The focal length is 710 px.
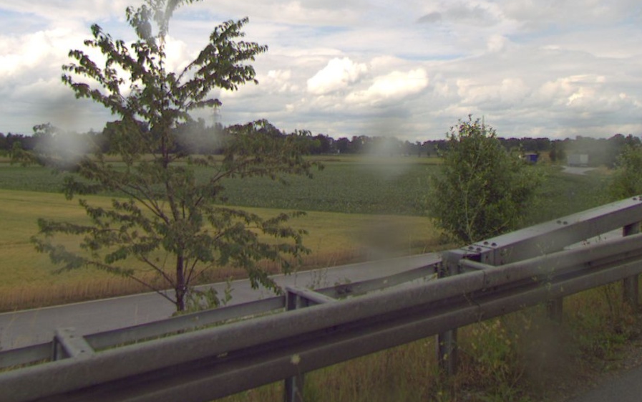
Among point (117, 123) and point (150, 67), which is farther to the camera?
point (117, 123)

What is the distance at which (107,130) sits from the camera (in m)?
14.8

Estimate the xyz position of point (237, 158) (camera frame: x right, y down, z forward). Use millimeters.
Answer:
(-1554, -751, 13136)

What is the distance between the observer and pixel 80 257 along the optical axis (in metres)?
28.9

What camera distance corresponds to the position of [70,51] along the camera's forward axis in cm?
1215

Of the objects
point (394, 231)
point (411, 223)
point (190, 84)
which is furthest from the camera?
point (411, 223)

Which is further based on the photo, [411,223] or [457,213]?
[411,223]

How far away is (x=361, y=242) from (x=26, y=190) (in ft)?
154

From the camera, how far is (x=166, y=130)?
488 inches

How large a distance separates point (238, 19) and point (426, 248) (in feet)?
88.5

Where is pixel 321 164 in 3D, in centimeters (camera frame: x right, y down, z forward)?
(0, -64, 1287)

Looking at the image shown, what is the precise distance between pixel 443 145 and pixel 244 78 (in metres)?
9.78

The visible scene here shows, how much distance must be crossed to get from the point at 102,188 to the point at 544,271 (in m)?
23.4

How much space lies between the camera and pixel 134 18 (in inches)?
470

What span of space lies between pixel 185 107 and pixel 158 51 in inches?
59.4

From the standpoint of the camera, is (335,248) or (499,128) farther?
(335,248)

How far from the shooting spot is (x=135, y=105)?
12.4m

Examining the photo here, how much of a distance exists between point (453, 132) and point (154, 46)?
11.5 m

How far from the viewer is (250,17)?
524 inches

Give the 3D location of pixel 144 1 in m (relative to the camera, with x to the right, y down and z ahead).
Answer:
(-3.02, -3.27, 11.69)

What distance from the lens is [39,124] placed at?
44.7 ft

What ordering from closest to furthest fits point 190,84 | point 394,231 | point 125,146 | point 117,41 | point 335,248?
point 117,41 → point 190,84 → point 125,146 → point 335,248 → point 394,231

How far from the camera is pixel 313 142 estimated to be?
1195 centimetres
